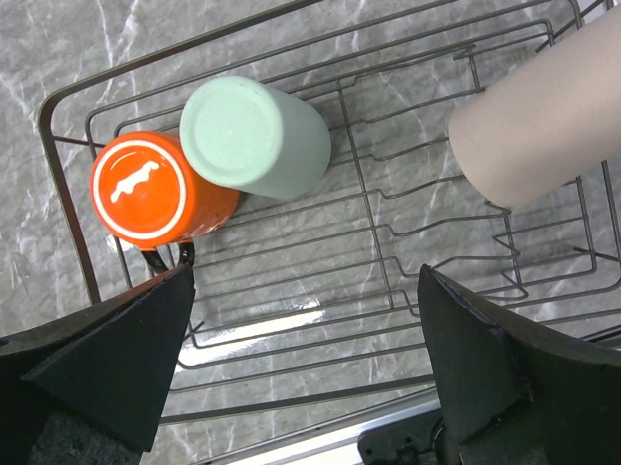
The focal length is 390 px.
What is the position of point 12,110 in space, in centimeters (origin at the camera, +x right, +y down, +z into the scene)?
(-30.6, -12.6, 40.3)

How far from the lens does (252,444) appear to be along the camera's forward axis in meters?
0.41

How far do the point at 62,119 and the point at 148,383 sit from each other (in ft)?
1.26

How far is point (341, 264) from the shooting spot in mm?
371

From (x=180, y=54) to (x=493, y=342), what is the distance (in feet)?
1.25

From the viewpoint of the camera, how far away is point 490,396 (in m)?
0.09

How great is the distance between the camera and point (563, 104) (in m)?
0.21

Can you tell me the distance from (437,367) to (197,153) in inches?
6.51

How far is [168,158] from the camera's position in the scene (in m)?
0.27

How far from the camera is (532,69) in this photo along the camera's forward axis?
0.738 feet

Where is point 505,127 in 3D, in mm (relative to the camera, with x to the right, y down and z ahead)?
(118, -64, 232)

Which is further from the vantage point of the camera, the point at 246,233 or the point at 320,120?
the point at 246,233

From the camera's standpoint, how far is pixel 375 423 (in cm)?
38.5

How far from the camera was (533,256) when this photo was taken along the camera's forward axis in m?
0.34

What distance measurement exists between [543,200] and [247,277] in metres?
0.28

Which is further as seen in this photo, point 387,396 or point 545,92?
point 387,396

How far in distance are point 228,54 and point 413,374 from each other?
35.0cm

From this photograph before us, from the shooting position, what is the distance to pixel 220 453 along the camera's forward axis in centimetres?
41.5

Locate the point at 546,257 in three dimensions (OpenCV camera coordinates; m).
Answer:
(0.211, 0.023, 0.344)

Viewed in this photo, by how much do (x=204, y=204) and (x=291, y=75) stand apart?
15.4 centimetres

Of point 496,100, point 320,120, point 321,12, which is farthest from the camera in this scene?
point 321,12

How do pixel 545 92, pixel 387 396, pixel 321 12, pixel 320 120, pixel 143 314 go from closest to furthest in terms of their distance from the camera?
pixel 143 314
pixel 545 92
pixel 320 120
pixel 321 12
pixel 387 396
